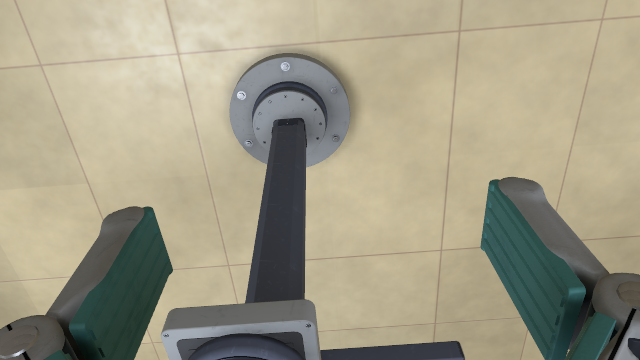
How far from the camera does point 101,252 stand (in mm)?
112

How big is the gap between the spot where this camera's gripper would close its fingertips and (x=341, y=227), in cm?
149.7

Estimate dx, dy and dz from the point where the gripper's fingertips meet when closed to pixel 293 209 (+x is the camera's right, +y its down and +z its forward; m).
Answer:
(-0.053, 0.045, 0.758)

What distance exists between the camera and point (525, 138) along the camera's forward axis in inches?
57.21

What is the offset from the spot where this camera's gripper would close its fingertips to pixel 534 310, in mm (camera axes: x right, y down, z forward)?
(49, 17, -30)

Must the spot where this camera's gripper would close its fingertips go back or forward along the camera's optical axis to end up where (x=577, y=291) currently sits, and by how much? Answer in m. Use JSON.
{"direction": "back", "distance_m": 0.045}

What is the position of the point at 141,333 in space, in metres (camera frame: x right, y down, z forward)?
(-0.046, 0.040, 0.117)

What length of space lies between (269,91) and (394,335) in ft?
3.978

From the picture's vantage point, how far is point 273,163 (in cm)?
105.8

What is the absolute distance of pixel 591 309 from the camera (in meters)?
0.091

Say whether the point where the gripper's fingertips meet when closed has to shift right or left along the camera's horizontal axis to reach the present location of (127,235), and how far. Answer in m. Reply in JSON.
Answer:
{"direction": "left", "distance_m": 0.051}

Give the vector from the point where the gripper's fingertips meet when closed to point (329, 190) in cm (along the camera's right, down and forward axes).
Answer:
(3.2, 2.2, 140.4)

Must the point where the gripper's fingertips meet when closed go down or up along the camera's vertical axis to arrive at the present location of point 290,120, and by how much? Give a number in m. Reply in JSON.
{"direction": "up", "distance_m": 0.180}

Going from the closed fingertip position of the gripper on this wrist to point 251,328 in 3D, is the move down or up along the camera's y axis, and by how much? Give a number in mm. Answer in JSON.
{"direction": "down", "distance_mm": 133}

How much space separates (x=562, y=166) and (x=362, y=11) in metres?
0.855

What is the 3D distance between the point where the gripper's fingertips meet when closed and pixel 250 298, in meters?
0.605

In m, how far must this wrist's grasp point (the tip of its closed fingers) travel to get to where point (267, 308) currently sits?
0.350

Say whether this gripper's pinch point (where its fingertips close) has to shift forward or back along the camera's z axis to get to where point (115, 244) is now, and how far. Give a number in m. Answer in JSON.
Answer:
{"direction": "back", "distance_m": 0.021}

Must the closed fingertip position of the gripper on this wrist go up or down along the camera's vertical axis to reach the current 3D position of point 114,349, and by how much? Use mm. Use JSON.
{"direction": "down", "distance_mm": 25}

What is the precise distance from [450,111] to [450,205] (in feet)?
1.173
